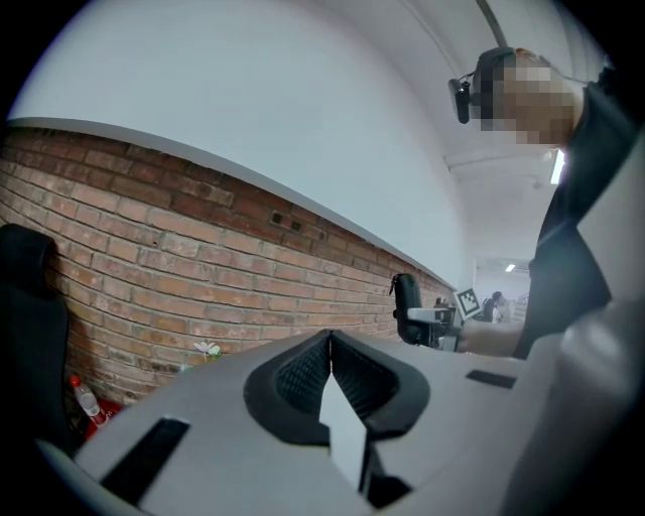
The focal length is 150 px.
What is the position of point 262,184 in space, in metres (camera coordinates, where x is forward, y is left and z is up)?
(0.397, 0.176, 0.210)

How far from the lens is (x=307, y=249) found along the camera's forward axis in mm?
588

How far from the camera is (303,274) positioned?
0.584 m

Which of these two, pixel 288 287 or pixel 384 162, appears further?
pixel 384 162

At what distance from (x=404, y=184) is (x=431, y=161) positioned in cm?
72.2

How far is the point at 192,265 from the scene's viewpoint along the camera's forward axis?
0.370 m

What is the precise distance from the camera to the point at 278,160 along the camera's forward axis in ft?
1.167

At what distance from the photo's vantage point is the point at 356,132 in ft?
1.660

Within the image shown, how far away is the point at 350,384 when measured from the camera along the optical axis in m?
0.081

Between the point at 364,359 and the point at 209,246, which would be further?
the point at 209,246

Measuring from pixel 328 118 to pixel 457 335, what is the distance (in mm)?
743

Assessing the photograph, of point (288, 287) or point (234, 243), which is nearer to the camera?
point (234, 243)

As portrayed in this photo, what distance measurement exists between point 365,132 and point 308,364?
2.565 ft

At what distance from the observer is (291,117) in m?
0.358

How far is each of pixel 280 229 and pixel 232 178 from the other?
0.766 feet

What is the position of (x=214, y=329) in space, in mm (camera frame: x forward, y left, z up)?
(405, 356, -232)

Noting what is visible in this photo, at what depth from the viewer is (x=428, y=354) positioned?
65 millimetres
